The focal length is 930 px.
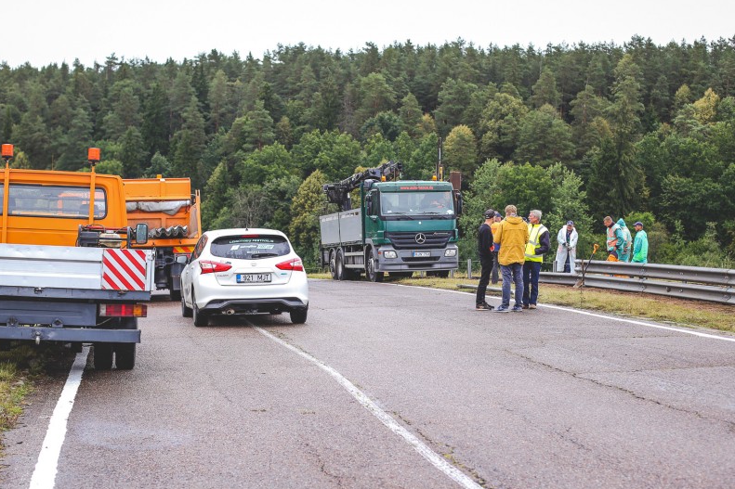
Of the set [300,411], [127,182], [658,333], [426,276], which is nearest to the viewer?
[300,411]

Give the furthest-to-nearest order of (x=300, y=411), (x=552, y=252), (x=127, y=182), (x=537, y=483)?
(x=552, y=252) > (x=127, y=182) > (x=300, y=411) > (x=537, y=483)

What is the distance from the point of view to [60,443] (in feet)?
22.0

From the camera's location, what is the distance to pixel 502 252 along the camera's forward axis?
17.3 meters

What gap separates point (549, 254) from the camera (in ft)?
147

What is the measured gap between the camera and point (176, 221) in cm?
2372

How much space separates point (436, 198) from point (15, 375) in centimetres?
2094

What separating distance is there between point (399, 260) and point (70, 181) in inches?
695

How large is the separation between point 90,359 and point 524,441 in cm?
666

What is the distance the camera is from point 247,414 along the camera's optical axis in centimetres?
773

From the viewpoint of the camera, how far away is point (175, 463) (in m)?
6.07

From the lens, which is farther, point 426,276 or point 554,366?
point 426,276

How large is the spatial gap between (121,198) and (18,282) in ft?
10.5

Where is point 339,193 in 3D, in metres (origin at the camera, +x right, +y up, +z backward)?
(-1.15, 2.11, -38.35)

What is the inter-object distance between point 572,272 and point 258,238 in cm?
1191

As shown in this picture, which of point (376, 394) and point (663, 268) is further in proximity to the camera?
point (663, 268)

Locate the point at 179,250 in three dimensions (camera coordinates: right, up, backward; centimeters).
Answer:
(-473, -16, -2333)

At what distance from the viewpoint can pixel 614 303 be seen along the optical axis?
17618 millimetres

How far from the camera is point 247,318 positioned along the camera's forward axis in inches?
660

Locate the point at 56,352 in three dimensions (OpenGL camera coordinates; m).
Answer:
(-4.05, -1.40, -12.05)

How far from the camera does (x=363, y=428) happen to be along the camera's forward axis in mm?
7096

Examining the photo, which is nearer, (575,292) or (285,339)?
(285,339)

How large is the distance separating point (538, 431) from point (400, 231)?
22346mm
